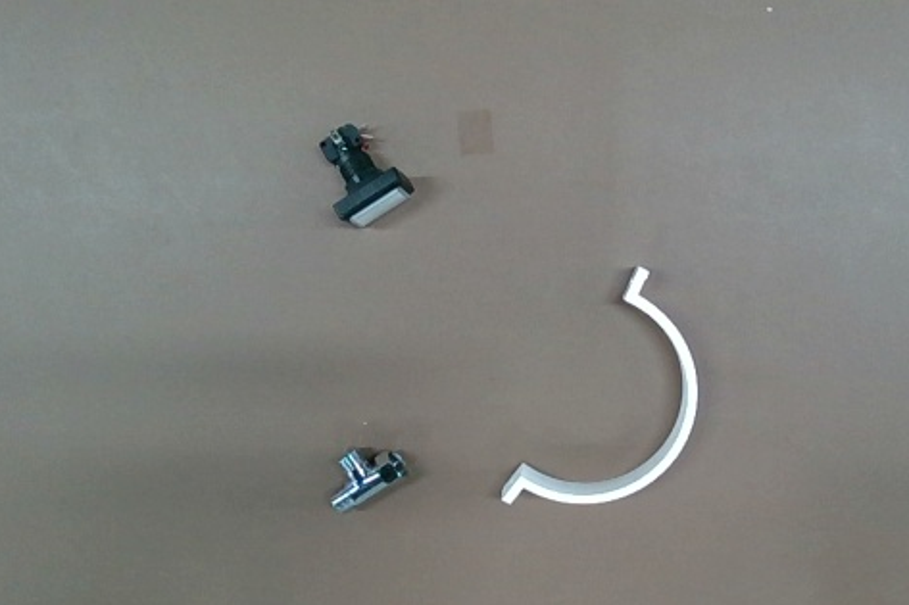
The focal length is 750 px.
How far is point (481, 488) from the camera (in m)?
0.557
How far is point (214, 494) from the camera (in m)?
0.561
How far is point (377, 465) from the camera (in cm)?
54.5
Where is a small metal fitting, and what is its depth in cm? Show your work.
Position in the image: (366, 479)
Edge pixels: (348, 450), (375, 495)
Span in the image = √((375 - 348)² + (495 - 450)²) = 52 px
Real span ≈ 3.8 cm
Depth = focal length · real span / span in the image = 750 · 3.8 / 52 = 54.8 cm
